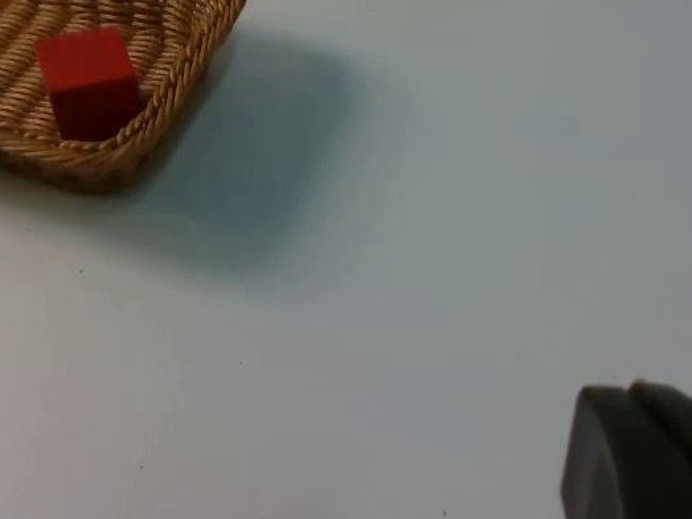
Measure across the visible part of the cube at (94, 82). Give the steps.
True span ≈ 5.0 cm
Edge pixels: (49, 96), (134, 70)
Span in the image = √((134 − 49)² + (96 − 70)²) = 89 px
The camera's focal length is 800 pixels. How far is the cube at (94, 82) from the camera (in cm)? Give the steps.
Distance from the camera = focal length × true span / span in the image = 800 × 5.0 / 89 = 44.9 cm
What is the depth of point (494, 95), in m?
0.55
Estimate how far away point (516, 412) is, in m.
0.40
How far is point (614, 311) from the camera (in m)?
0.44
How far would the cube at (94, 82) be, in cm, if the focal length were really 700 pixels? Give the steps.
Distance from the camera = focal length × true span / span in the image = 700 × 5.0 / 89 = 39.3 cm
